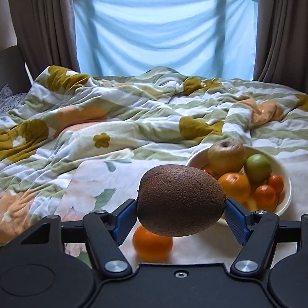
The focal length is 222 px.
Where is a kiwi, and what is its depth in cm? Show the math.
Position in the image: (180, 200)
Opposite edges: (136, 199), (225, 203)
Span in pixels = √((225 - 136)² + (203 - 199)²) = 89 px
True span ≈ 5.5 cm
Depth = focal length × true span / span in pixels = 222 × 5.5 / 89 = 13.7 cm
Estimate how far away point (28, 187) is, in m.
0.634
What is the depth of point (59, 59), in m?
1.254
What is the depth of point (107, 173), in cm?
42.6
